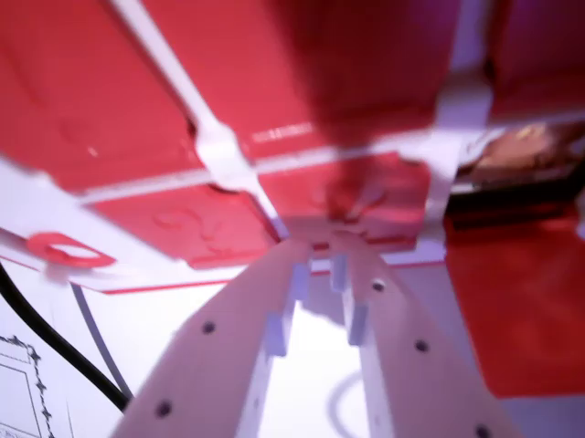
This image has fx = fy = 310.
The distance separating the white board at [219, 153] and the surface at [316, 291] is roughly 7 cm.
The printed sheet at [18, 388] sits 14 cm from the camera.
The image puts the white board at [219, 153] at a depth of 5 cm.
